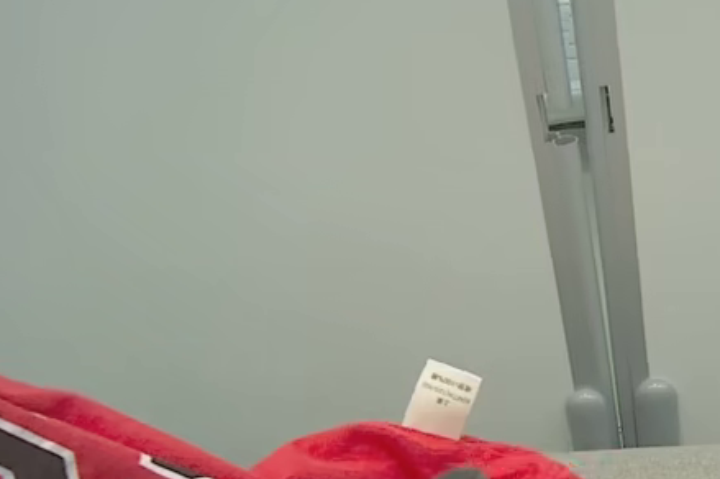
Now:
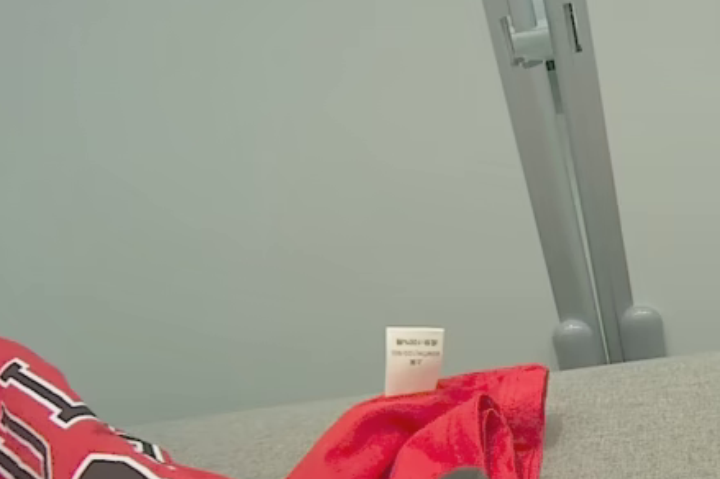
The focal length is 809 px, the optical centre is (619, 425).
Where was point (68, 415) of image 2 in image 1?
moved
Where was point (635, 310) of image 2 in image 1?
[651, 383]
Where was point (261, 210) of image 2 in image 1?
[283, 264]
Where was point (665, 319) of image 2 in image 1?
[680, 394]
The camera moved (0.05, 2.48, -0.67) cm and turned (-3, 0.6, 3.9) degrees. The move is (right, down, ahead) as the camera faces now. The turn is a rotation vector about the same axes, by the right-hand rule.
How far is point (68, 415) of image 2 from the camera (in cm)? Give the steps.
Same point in image 1: it moved, so can't triangulate
Depth by eye ≈ 28.7 cm
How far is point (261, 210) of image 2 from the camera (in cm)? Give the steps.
Same point in image 1: (283, 264)
Lens distortion: small
Without the rotation = (283, 264) rotated by (3, -0.6, -3.9) degrees = (257, 243)
Disparity in y = 243 - 210 = 33 px
Pixels from centre = 243 - 425 = -182 px
Depth = (focal length * move down - pixels from centre * move ahead) / disparity = (809 * 2.48 - (-182) * (-0.67)) / 33 = (2006.32 - 121.94) / 33 = 1884.38 / 33 = 57.1 cm
